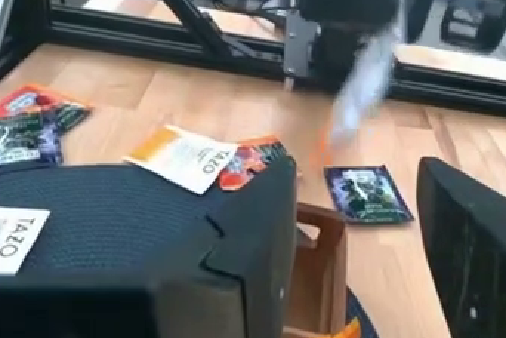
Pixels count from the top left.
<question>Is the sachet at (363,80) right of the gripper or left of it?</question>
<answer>right</answer>
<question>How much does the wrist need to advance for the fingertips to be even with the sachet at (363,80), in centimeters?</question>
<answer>~10.2 cm</answer>
